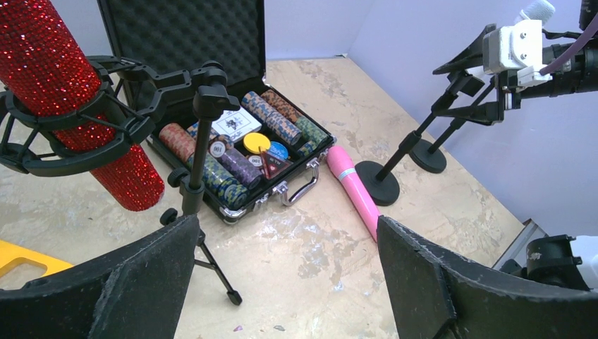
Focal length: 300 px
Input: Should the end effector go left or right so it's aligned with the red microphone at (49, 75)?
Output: left
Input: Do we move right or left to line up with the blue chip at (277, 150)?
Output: left
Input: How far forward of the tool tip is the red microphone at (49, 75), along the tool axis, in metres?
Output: 0.053 m
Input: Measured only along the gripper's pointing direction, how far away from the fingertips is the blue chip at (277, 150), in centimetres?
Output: 33.3 cm
